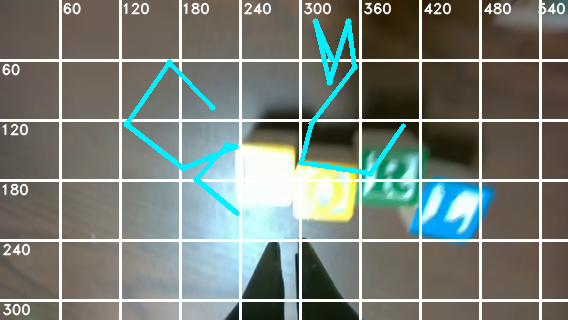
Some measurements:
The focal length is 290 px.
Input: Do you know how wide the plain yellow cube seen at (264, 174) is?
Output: Roughly 29 millimeters.
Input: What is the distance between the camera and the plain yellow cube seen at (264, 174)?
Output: Roughly 144 millimeters.
